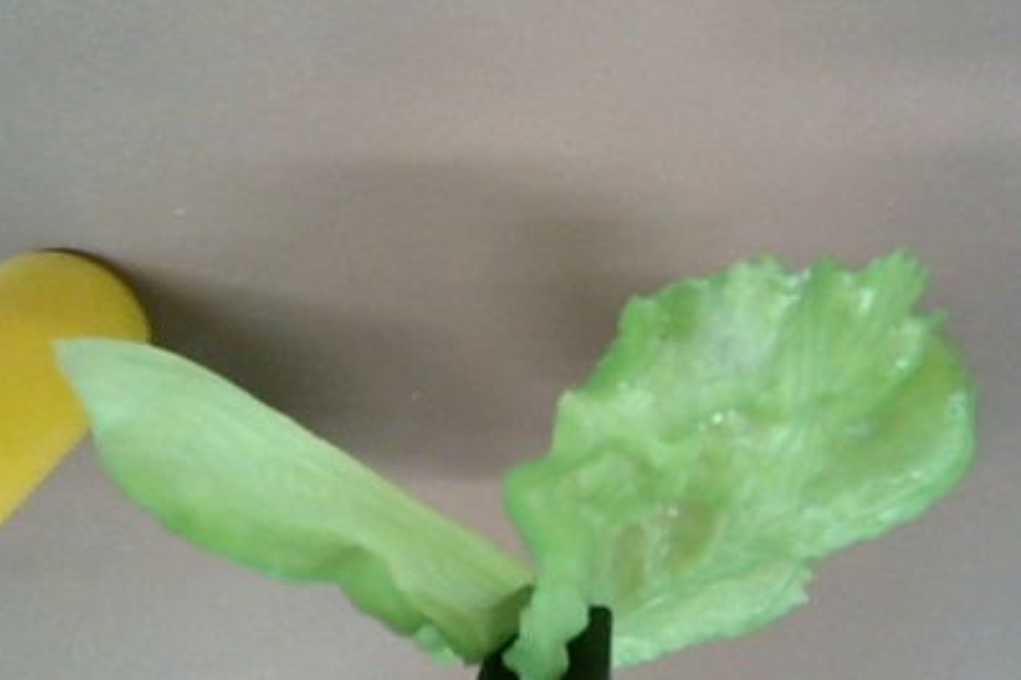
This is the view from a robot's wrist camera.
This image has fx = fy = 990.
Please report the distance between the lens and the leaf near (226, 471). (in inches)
5.9 inches.
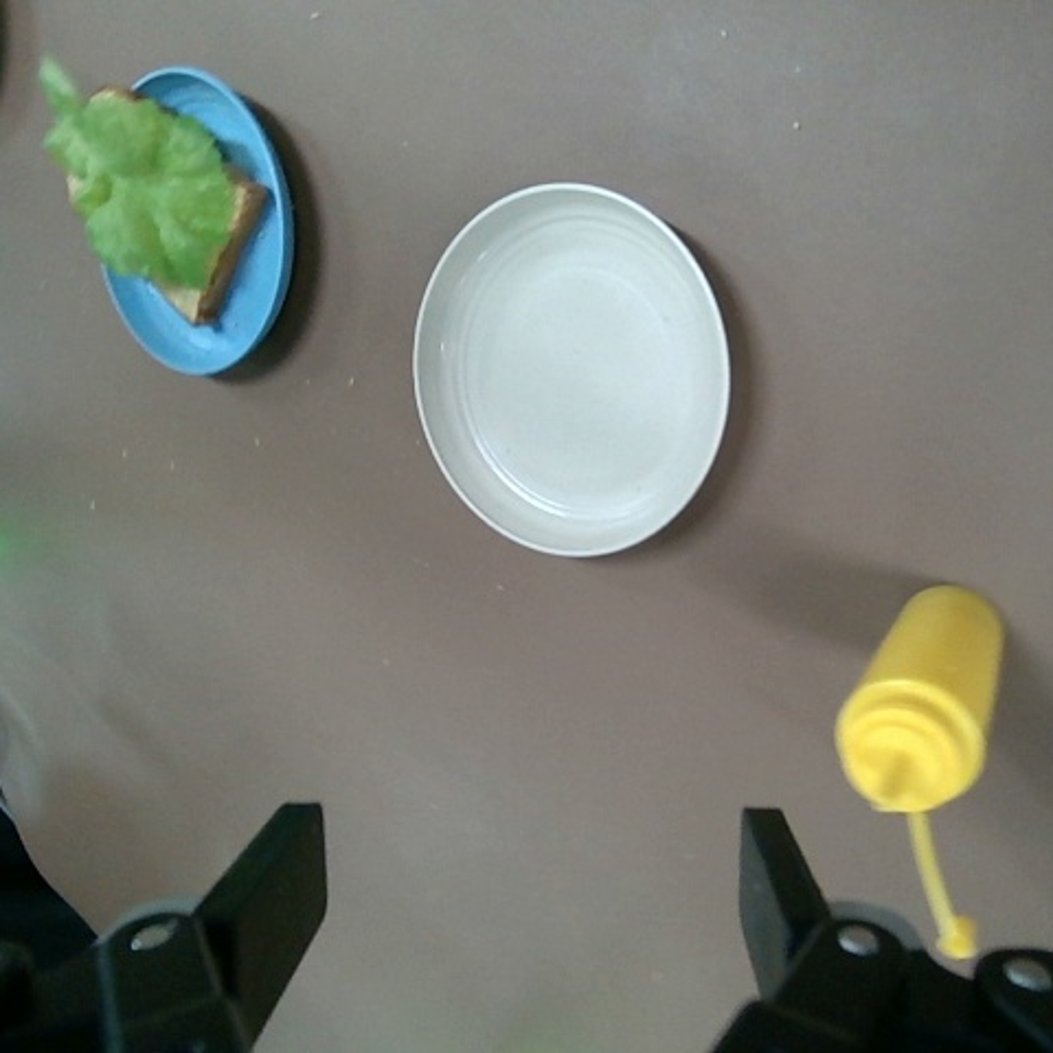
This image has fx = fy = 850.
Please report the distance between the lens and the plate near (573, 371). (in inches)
18.7 inches.
